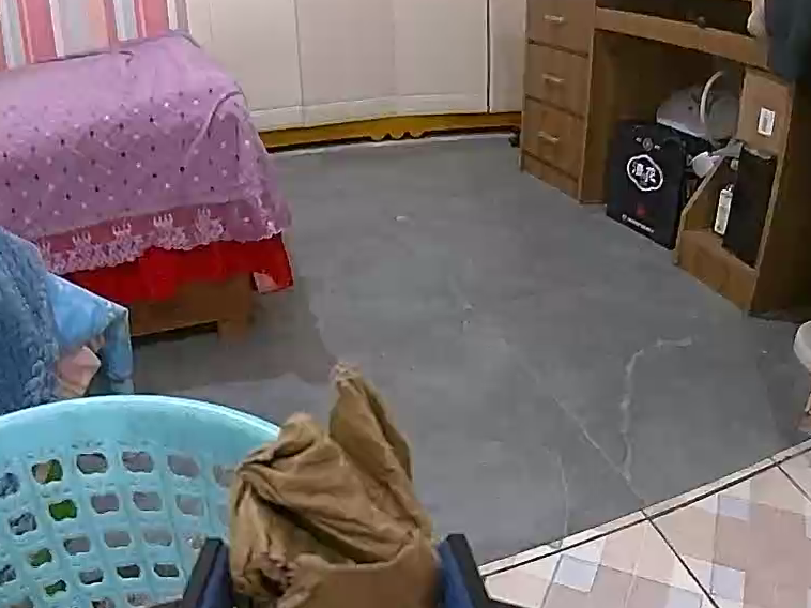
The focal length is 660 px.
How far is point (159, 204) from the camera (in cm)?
106.8
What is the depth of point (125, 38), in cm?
256.5
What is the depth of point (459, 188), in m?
2.009
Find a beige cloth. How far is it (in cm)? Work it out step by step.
Location: (331, 549)
Edges: (230, 537), (421, 506)
Size in the image = √((421 − 230)² + (537 − 506)²) = 193 px
Real size ≈ 3.6 cm
Distance from the camera = focal length × real size / size in the image = 660 × 3.6 / 193 = 12.3 cm
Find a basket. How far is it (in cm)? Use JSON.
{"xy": [63, 516], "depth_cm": 30.9}
